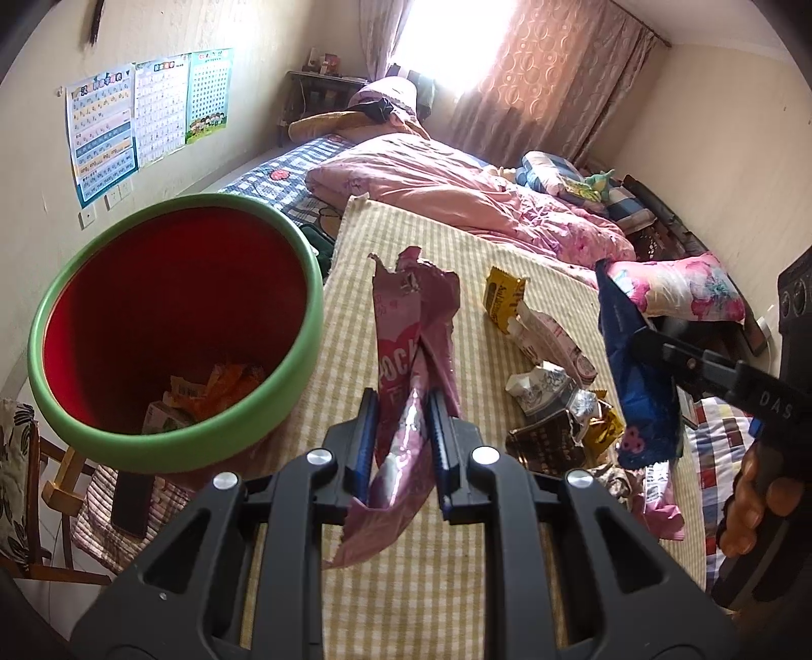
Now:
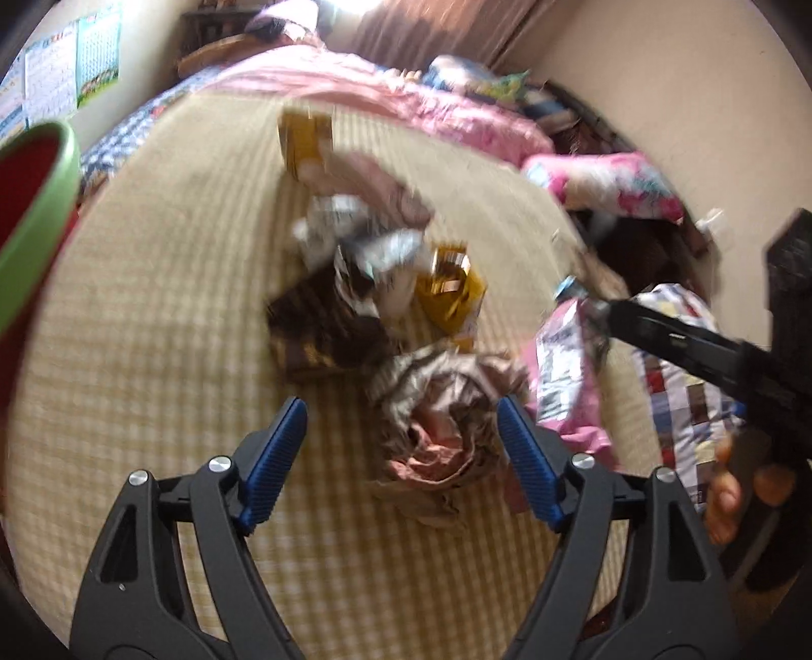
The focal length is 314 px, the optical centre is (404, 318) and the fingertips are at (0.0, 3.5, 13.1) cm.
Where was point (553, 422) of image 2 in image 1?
[653, 503]
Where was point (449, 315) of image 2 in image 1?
[599, 440]
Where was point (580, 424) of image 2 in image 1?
[665, 504]
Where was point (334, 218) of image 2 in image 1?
[551, 377]
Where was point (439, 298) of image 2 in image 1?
[593, 428]
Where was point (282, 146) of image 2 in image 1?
[491, 296]
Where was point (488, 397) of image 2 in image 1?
[629, 489]
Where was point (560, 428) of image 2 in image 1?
[656, 506]
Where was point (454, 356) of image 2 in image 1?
[614, 468]
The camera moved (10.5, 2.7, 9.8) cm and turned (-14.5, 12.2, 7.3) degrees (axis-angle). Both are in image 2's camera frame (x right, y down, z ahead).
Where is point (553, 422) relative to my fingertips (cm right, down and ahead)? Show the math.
Match in image 1: (653, 503)
Lens distortion: too large to triangulate
Depth ≈ 12.3 cm
Right of the camera ≈ 6.6 cm
Down from the camera ≈ 4.6 cm
Offset = (right, down, depth) - fingertips = (6.6, 4.6, 12.3) - (0.0, 3.5, 13.1) = (6.6, 1.1, -0.8) cm
Between the fingers? no
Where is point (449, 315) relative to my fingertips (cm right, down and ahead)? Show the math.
Match in image 1: (599, 440)
Lens distortion: too large to triangulate
Depth ≈ 18.1 cm
Right of the camera = (x - centre x) * depth / focal length = (449 - 404) * 18.1 / 314 = 2.6 cm
Down from the camera = (y - centre y) * depth / focal length = (315 - 318) * 18.1 / 314 = -0.2 cm
Offset = (right, down, depth) - fingertips = (2.6, -0.2, 18.1) - (0.0, 3.5, 13.1) = (2.6, -3.7, 5.0) cm
Between the fingers? no
